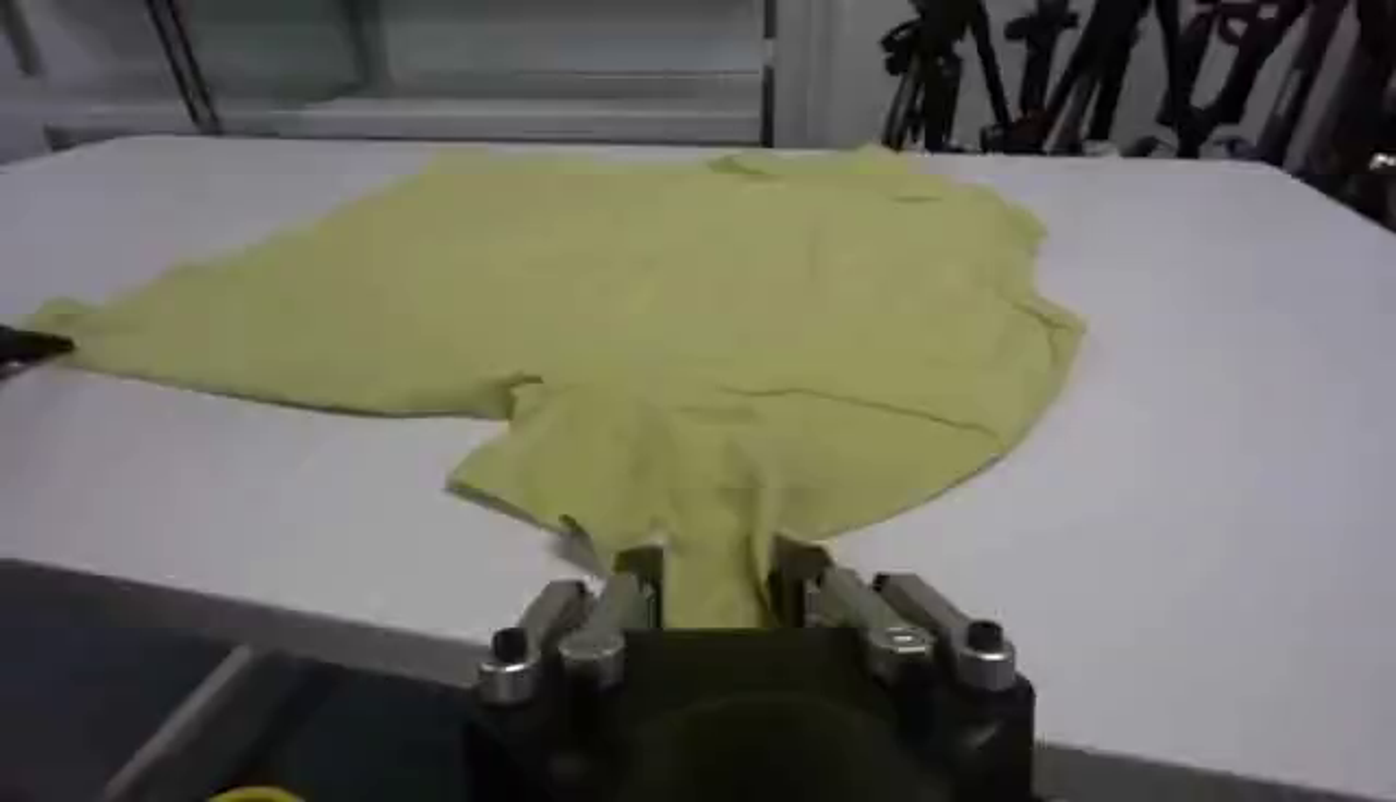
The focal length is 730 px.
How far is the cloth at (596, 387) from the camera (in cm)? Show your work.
True span ~ 36.2 cm
Edges: (197, 387), (1056, 387)
Span in pixels = 1056 - 197 = 859 px
Distance from the camera = focal length * true span / span in pixels = 730 * 36.2 / 859 = 30.8 cm
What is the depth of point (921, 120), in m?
1.122
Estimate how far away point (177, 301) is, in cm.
37.5
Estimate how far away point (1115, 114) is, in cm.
117.6
